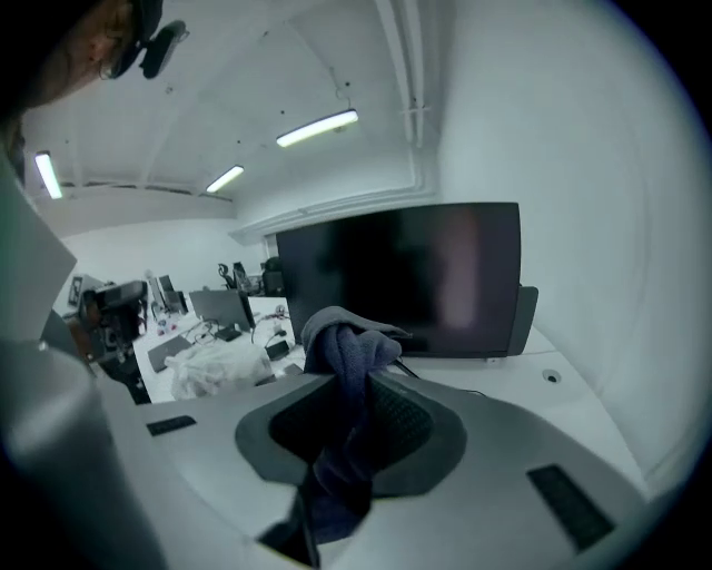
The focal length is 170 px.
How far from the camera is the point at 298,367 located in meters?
0.536

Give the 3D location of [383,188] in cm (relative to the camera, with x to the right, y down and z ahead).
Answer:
(46.2, -174.3, 266.9)

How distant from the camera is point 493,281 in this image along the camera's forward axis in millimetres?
290

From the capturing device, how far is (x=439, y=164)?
2.062 metres

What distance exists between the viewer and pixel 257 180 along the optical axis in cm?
330.1

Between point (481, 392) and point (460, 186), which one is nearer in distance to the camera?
point (481, 392)

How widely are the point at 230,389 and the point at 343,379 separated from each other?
0.487 metres

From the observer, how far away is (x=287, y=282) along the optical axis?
46.2 cm

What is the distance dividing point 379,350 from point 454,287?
286mm

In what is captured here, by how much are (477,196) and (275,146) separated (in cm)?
335.2

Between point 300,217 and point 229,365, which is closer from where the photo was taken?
point 229,365

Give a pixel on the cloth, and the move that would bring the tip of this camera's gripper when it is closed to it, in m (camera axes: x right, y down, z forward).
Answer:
(343, 423), offset (-0.002, 0.039, -0.011)

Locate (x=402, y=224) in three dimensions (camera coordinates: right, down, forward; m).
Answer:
(0.093, -0.132, 0.327)

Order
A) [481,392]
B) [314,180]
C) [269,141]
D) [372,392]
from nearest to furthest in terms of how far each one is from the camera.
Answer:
[372,392] → [481,392] → [269,141] → [314,180]

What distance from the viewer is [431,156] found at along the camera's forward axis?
7.347ft

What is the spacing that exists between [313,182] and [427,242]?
3.481 meters

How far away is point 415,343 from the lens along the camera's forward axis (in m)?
0.380

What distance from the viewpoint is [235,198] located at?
11.967ft
